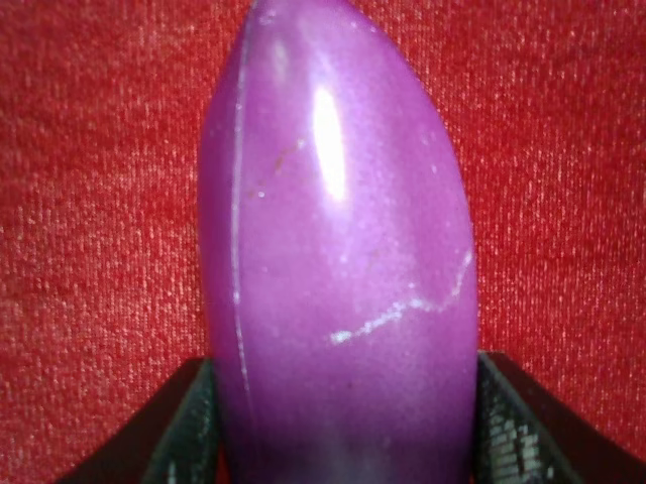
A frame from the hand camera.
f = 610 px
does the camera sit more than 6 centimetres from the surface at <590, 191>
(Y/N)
Y
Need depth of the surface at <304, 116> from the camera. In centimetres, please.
9.2 centimetres
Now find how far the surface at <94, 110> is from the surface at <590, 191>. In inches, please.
4.5 inches
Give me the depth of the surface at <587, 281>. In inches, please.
5.5 inches
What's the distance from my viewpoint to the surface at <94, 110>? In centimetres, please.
13.9 centimetres
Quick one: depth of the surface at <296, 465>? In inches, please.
3.9 inches
